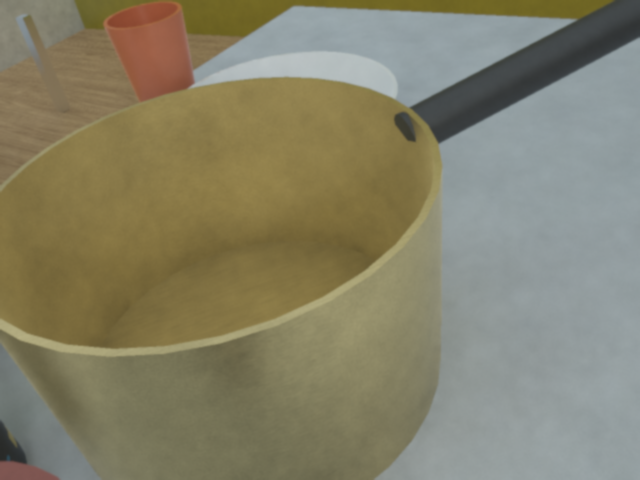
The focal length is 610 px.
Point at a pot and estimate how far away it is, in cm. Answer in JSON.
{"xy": [245, 251], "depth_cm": 40.0}
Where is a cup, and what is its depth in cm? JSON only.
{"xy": [152, 48], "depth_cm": 49.5}
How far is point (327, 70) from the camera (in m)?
0.54
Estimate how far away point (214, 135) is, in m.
0.36
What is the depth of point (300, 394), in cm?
20.9
